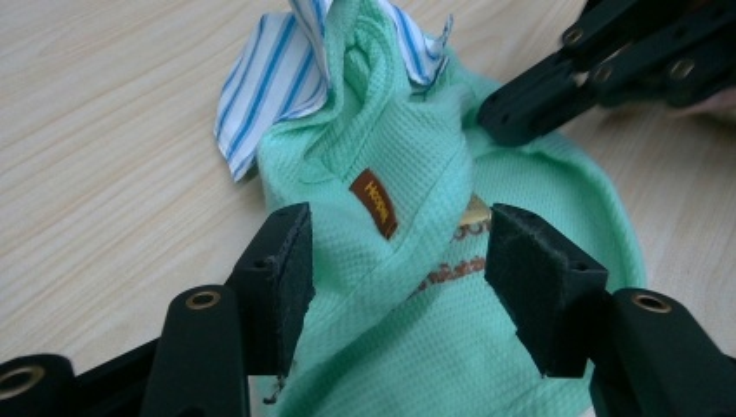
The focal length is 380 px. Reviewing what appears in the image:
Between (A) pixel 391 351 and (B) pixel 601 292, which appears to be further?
(A) pixel 391 351

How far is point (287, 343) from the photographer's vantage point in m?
0.074

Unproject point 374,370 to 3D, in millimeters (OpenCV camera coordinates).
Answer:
(2, 53, 123)

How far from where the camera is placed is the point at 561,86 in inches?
5.93

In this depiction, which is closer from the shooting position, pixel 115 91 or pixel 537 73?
pixel 537 73

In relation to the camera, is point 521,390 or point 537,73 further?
point 537,73

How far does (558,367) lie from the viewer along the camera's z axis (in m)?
0.073

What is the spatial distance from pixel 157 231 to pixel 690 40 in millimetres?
209

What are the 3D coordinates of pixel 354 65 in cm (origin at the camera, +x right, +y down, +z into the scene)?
(-0.6, -6.7, 17.6)

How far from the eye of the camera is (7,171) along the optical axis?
171mm

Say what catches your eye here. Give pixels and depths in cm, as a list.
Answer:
- brown tag (374, 204): 14.4 cm
- garment (434, 261): 12.7 cm
- striped cloth (280, 79): 16.7 cm

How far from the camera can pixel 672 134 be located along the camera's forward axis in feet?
0.672

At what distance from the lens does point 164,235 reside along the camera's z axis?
160mm

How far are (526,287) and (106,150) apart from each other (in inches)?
7.57

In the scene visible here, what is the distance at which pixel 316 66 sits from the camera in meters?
0.160

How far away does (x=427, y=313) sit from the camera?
0.452 ft

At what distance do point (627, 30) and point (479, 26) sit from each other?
0.107 m

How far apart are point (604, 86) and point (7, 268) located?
241mm
